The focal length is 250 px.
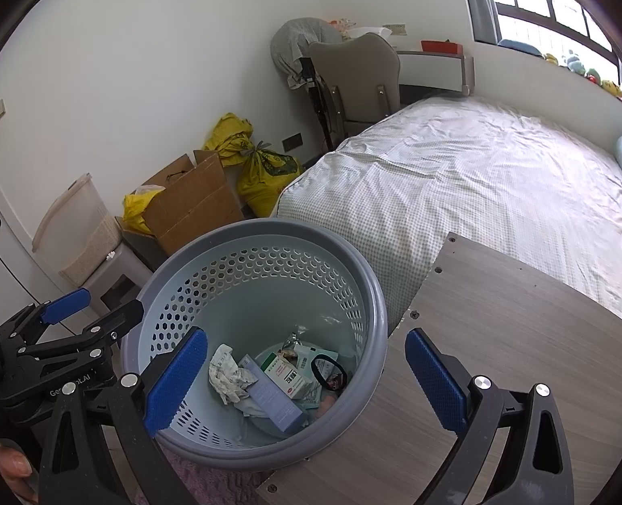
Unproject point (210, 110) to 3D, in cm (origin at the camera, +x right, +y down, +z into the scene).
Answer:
(-51.3, -73.9, 105.7)

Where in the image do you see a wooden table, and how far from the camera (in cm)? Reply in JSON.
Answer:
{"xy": [508, 325], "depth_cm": 16.1}

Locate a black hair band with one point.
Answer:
(327, 369)

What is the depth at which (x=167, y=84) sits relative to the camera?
2.724ft

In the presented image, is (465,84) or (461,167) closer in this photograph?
(461,167)

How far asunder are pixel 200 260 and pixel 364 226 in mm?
278

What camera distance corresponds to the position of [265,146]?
120.0 cm

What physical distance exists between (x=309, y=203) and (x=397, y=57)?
85.0cm

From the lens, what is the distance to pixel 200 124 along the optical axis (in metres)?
1.049

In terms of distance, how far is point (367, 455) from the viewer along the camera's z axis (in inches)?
4.95

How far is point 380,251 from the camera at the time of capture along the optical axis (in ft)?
1.320

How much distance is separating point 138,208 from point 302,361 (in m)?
0.748

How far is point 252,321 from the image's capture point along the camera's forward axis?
1.270 ft

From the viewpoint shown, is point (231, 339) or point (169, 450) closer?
point (169, 450)

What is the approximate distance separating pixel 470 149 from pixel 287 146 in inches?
47.53

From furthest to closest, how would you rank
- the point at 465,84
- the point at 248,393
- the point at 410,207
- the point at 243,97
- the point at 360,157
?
1. the point at 243,97
2. the point at 465,84
3. the point at 360,157
4. the point at 410,207
5. the point at 248,393

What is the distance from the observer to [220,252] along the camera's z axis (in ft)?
0.997

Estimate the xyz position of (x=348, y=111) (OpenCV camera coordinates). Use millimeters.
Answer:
(203, -760, 1167)

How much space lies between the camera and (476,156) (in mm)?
533
